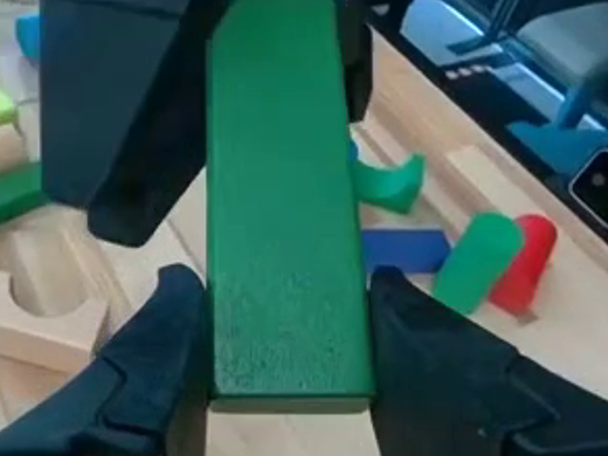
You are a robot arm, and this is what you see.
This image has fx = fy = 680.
Ranking the spot at (330,409) and the spot at (536,334) by depth, the farther comes out as the spot at (536,334).
As for the spot at (263,427) and the spot at (440,350), the farther away is the spot at (263,427).
Measured from the camera, the farther of the spot at (223,427) and the spot at (375,361) is the spot at (223,427).
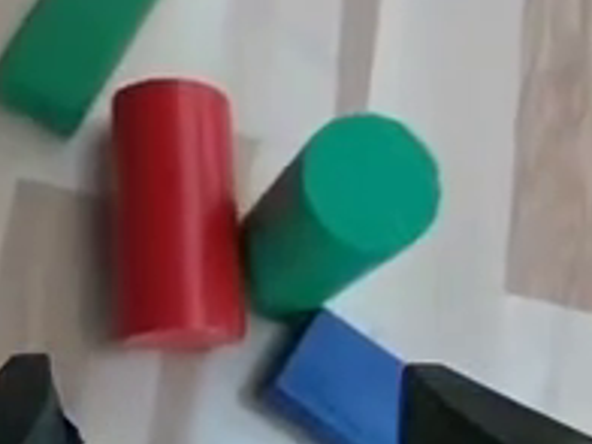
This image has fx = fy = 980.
Ranking the blue block near (351,400) and the green cylinder near (339,212) by depth, the farther comes out as the blue block.
As for the spot at (518,61) and the red cylinder near (176,212), the farther away is the spot at (518,61).
Measured from the camera, the farther of the spot at (83,439) and the spot at (472,86) is the spot at (472,86).
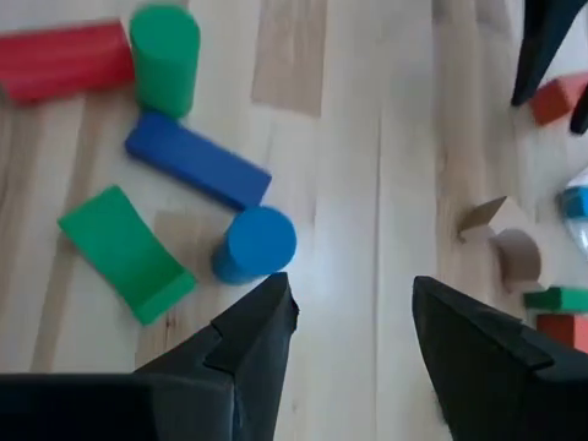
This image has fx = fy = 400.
Ranking the spot at (423,339) and the spot at (31,249) by depth, the farther comes out as the spot at (31,249).
As for the spot at (61,221) and the blue bar near (197,161), the farther away is the blue bar near (197,161).
Measured from the camera, the farther of the spot at (146,271) and the spot at (354,151) is the spot at (354,151).
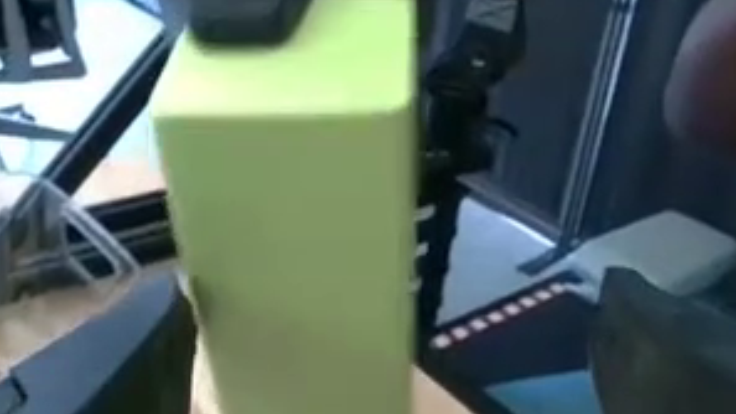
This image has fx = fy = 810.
Ranking the spot at (591,410) and the block near (296,204) by depth, the farther comes out as the spot at (591,410).
As for the spot at (137,407) and the spot at (355,392), the farther away is the spot at (355,392).
Measured from the camera, the farther of the spot at (538,211) and the spot at (258,202) is the spot at (538,211).
